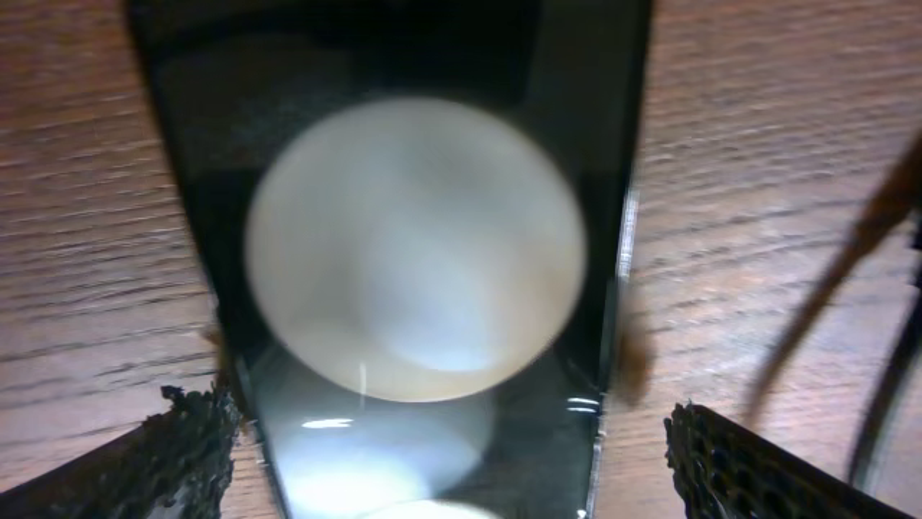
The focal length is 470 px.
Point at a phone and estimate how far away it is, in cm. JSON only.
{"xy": [257, 65], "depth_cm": 7.1}
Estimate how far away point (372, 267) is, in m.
0.083
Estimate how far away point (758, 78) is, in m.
0.077
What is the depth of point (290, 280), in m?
0.085
